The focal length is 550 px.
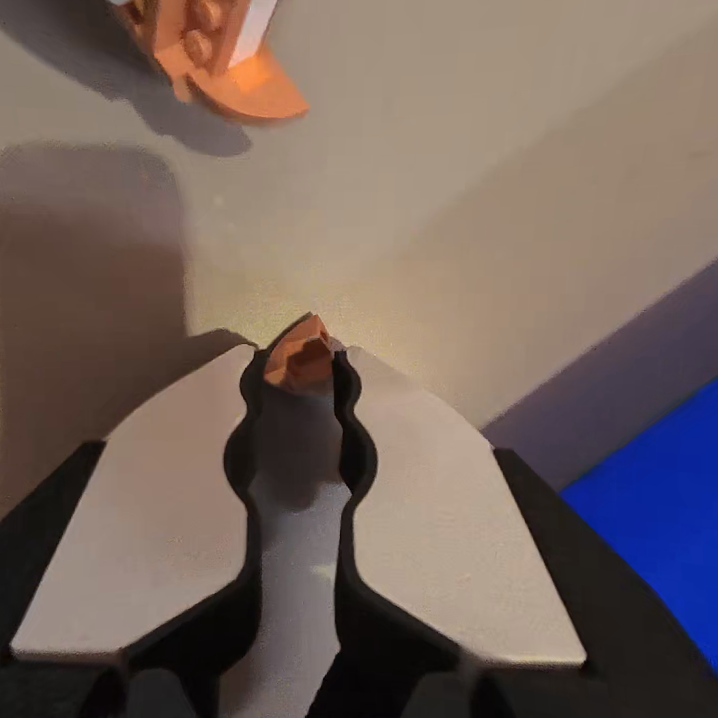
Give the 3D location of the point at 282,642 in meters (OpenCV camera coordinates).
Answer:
(-0.024, 0.086, 0.158)

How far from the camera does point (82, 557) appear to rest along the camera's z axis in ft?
0.226

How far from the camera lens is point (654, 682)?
64 millimetres

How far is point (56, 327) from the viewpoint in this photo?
13.7cm

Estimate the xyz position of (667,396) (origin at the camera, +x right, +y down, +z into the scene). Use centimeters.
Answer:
(9.5, 1.3, 18.4)

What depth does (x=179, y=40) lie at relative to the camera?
9.5cm

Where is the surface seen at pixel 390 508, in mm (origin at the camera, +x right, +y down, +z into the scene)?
(4, 23, 83)

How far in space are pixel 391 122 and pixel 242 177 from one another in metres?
0.044

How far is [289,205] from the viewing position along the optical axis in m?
0.151

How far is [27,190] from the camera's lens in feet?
0.438

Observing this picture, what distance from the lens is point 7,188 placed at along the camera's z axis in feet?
0.434

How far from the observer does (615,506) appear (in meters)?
0.152

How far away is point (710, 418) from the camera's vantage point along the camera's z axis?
0.167 meters
